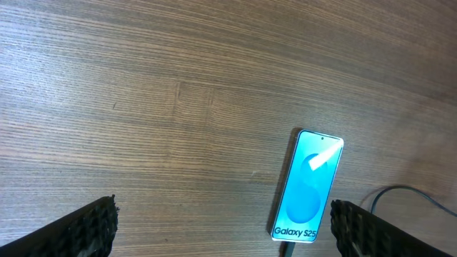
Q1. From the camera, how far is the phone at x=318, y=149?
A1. The camera is 29.5 centimetres from the phone at x=318, y=149.

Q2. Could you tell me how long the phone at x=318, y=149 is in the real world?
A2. Somewhere around 14.5 centimetres.

